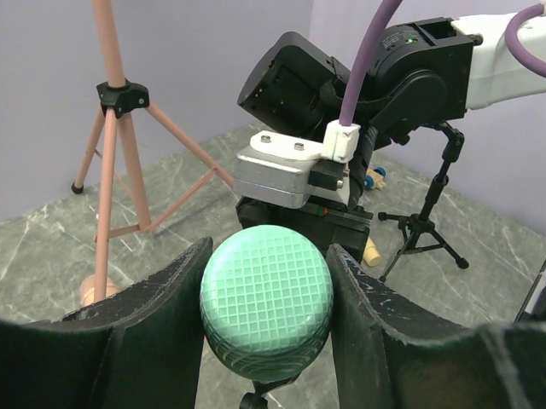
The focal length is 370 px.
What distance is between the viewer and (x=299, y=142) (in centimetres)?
20.3

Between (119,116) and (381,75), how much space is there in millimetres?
318

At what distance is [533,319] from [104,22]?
2.255 ft

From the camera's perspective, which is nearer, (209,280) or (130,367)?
(130,367)

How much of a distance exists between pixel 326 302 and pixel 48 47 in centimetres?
62.9

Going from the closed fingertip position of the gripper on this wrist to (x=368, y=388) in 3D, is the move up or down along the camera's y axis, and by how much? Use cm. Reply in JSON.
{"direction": "down", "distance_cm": 1.7}

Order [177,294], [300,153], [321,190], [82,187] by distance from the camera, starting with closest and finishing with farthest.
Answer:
[177,294]
[300,153]
[321,190]
[82,187]

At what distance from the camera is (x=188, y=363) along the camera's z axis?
0.100 meters

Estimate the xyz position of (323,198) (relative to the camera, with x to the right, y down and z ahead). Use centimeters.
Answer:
(3.2, -0.3, 23.0)

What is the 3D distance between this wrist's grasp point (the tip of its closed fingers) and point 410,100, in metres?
0.163

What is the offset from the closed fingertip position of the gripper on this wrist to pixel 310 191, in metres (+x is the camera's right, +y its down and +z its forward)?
(0.021, -0.026, 0.054)

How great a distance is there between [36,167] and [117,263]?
0.740 feet

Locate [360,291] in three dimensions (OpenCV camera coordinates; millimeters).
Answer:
(22, 22, 92)

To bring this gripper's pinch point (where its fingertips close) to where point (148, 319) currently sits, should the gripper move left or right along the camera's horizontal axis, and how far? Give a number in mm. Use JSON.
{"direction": "left", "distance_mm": 25}

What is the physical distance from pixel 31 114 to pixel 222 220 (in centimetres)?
34.3

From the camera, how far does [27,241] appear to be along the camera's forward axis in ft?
1.976

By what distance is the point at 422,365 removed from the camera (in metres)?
0.047

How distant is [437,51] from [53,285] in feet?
1.863

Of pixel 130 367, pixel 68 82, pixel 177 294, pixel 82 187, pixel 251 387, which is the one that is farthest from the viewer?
pixel 82 187

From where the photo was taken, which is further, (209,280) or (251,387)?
(251,387)

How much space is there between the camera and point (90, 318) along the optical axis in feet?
0.245

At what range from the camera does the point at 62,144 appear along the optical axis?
2.106 feet

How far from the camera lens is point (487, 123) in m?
0.724

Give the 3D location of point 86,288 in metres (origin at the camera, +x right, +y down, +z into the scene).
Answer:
(-0.245, 0.111, 0.492)

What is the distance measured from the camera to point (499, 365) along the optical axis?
34 millimetres

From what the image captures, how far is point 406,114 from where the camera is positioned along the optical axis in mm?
255

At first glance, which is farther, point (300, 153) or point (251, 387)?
point (251, 387)
